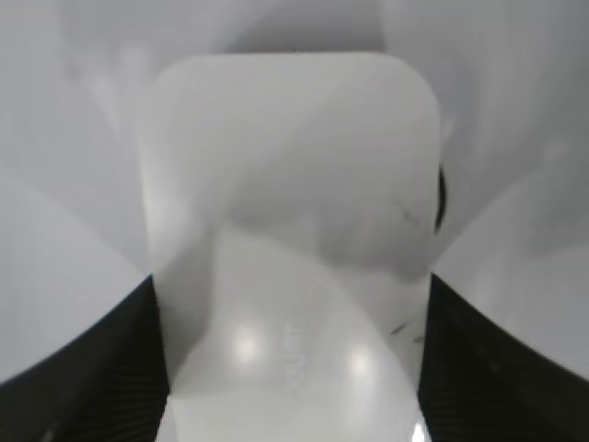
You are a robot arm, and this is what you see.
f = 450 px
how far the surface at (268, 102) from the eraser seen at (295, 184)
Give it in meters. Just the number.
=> 0.017
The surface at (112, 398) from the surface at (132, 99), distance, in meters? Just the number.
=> 0.070
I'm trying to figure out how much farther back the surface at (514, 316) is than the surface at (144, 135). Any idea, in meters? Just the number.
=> 0.053
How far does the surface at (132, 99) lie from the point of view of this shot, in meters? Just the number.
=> 0.112
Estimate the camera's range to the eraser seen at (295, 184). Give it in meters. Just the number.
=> 0.092
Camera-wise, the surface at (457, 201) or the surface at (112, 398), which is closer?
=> surface at (112, 398)
